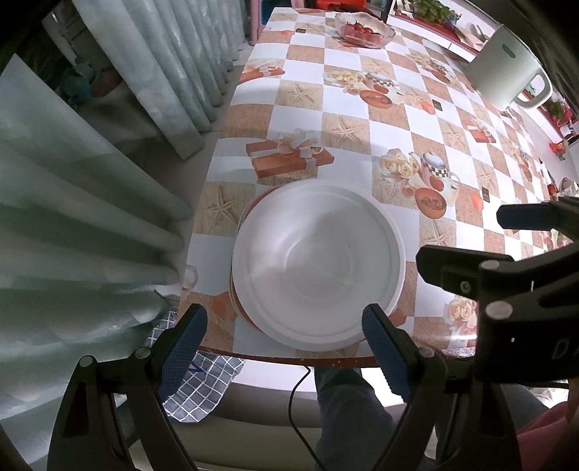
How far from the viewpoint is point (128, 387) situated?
0.151ft

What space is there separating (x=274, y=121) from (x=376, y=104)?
0.476ft

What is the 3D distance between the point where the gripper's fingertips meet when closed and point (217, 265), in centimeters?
11.3

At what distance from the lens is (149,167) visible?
0.800 m

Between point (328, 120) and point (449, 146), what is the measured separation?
186 millimetres

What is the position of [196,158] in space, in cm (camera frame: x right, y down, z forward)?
(-35.6, -35.8, 80.3)

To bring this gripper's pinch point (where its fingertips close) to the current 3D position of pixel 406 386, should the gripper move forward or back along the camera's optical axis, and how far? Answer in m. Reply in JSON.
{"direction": "back", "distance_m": 0.074}

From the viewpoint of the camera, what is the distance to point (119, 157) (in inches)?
13.96

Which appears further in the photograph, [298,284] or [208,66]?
[208,66]

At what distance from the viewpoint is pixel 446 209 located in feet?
0.714

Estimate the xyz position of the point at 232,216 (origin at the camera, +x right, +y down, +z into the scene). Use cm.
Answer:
(-5.4, -3.2, 22.6)

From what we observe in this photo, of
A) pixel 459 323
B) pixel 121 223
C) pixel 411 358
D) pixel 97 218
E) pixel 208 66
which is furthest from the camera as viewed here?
pixel 208 66

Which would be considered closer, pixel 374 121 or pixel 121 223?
pixel 374 121

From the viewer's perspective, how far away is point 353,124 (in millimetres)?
233

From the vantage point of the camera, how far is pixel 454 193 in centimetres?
22.1

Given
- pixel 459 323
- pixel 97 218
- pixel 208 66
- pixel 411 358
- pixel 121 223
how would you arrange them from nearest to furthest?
pixel 411 358
pixel 459 323
pixel 97 218
pixel 121 223
pixel 208 66

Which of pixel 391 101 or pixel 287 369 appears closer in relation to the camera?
pixel 391 101

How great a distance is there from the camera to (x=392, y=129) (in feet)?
0.767

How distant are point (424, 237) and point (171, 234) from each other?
0.719 meters

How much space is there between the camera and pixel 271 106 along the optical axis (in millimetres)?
234

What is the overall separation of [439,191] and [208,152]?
2.724 ft

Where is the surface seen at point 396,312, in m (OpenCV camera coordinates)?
(0.115, 0.067, 0.201)

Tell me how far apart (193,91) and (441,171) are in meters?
0.753

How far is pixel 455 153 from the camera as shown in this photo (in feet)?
0.757

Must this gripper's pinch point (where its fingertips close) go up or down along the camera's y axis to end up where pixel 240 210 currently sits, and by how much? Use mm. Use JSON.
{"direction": "up", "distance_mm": 73}

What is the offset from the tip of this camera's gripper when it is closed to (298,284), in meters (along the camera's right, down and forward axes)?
(0.012, -0.001, 0.070)

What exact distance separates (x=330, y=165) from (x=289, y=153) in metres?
0.046
